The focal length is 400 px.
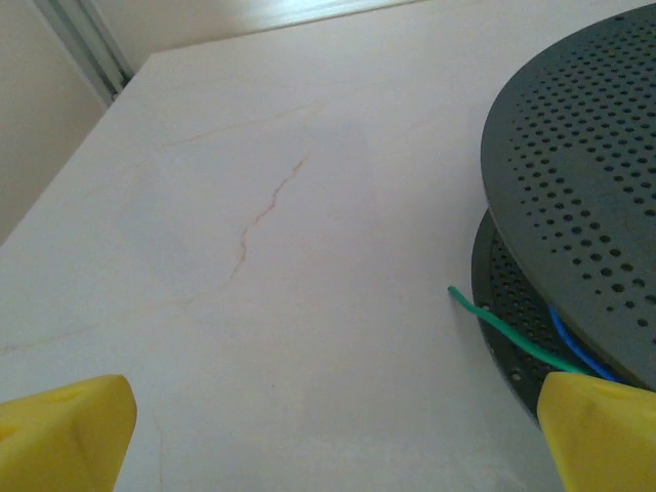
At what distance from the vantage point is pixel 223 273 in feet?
0.69

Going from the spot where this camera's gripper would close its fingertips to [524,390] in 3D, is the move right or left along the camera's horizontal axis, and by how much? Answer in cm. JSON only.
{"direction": "right", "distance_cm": 6.7}

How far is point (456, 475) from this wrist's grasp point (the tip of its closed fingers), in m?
0.07

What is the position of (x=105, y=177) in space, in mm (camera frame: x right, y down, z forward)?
(-167, -50, 299)

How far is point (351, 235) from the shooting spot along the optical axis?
0.21 metres

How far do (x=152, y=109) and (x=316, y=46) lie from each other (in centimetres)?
15.7

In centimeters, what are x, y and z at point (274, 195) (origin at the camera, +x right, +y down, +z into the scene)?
(-3.3, -3.0, 24.3)

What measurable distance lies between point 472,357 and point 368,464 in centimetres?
5.6

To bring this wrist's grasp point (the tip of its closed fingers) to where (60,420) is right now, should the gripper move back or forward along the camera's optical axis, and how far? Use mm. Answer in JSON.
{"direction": "back", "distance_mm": 21}

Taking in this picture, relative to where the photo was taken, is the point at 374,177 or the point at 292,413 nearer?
the point at 292,413

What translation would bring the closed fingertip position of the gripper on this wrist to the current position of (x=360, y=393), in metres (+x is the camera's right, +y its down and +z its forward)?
(0.011, 0.022, 0.063)

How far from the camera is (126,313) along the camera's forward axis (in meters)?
0.21

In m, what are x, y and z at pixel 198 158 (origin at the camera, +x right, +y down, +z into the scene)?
(-0.093, -0.062, 0.288)

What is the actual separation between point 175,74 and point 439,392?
38.2cm

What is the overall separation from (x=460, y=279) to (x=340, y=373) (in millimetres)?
67

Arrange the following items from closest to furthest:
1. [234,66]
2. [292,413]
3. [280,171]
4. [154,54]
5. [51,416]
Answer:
1. [51,416]
2. [292,413]
3. [280,171]
4. [234,66]
5. [154,54]

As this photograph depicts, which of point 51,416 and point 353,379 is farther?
point 353,379

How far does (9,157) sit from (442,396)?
1.303ft

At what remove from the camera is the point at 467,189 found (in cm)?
21.2

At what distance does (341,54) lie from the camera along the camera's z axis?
343 mm

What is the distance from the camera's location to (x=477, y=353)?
0.512 ft

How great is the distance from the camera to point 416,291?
7.08 inches

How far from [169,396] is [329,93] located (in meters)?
0.23

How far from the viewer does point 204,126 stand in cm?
31.5

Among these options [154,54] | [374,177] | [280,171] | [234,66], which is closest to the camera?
[374,177]

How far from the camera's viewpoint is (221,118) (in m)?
0.32
